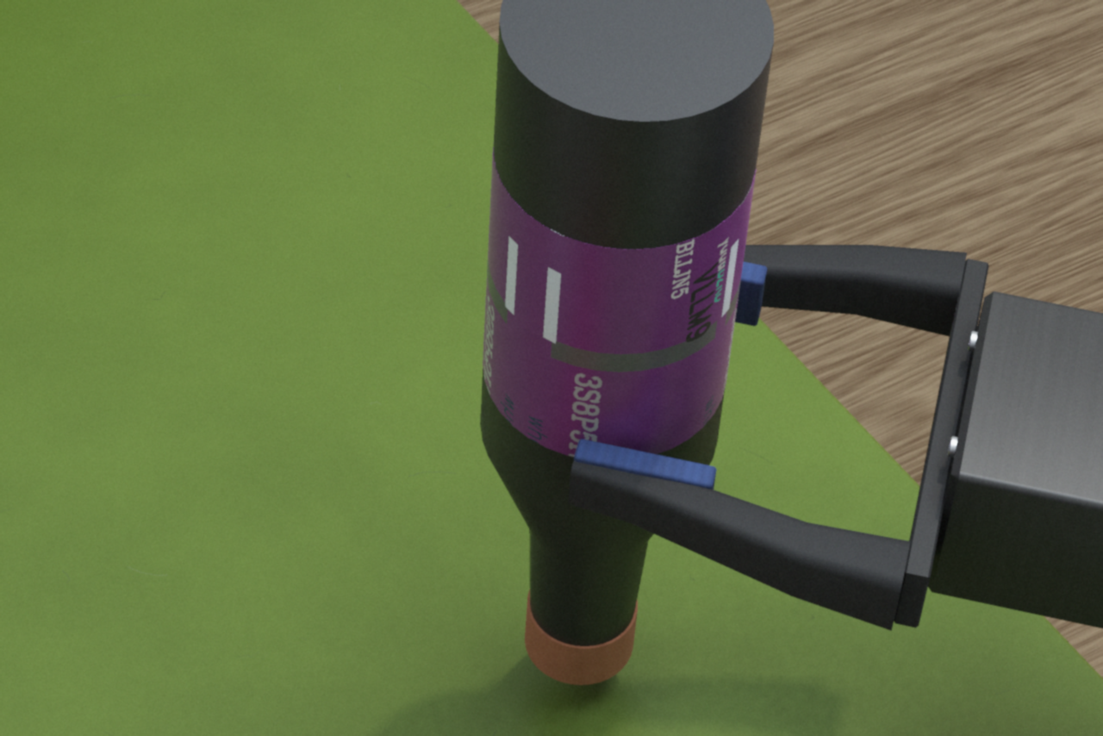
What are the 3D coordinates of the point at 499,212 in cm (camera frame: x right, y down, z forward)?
(-1.2, -3.5, 70.6)

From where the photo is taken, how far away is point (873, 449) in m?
0.924

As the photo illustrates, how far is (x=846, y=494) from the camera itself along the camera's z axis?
911 mm

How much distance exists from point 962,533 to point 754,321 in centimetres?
8.6

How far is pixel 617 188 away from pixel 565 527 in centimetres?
12.7

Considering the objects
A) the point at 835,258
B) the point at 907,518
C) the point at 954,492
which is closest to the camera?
the point at 954,492

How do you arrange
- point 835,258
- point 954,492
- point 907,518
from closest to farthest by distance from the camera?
point 954,492, point 835,258, point 907,518

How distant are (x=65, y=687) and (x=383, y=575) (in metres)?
0.096

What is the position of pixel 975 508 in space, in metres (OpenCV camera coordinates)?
(0.099, 0.033, 0.724)

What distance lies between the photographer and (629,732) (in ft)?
2.781

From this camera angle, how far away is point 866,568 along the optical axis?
2.349ft

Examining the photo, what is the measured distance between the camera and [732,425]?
36.70 inches

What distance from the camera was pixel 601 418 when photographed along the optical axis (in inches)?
28.82

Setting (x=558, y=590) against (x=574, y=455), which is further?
(x=558, y=590)

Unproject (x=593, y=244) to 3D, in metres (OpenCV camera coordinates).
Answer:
(0.009, -0.027, 0.687)

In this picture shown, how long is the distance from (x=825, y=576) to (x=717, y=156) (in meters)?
0.108

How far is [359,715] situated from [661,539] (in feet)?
0.349

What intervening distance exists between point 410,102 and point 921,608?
1.235 feet

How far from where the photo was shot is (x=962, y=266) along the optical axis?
30.63 inches

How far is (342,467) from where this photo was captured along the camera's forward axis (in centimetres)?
92.2

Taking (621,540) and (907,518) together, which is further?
(907,518)

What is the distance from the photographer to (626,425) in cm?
73.4
